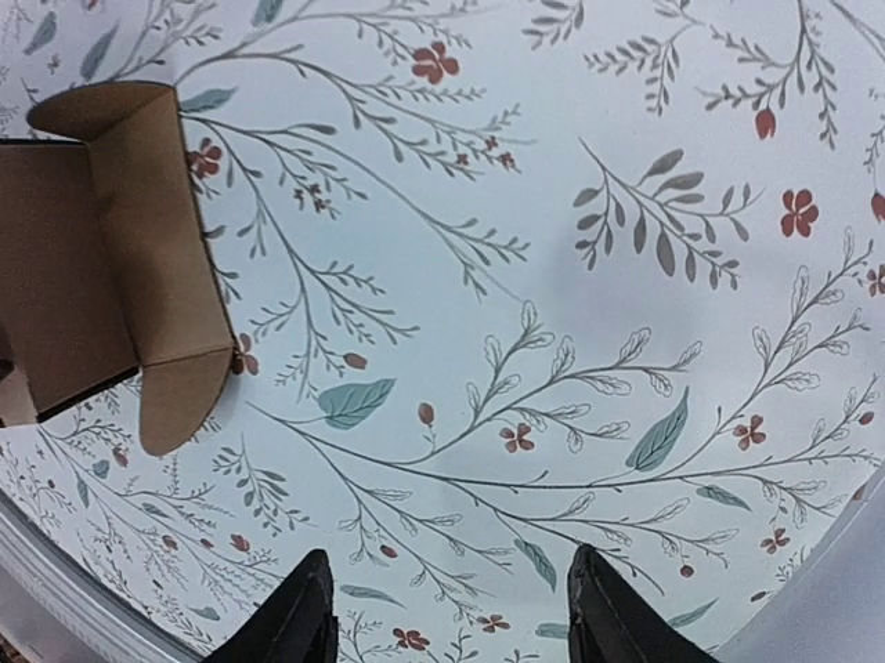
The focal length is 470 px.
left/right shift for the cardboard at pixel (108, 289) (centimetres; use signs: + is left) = +14.8
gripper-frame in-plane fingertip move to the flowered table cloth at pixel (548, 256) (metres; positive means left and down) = [-0.031, -0.048]
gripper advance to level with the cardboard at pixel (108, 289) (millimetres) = 100
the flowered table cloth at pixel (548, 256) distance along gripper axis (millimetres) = 75
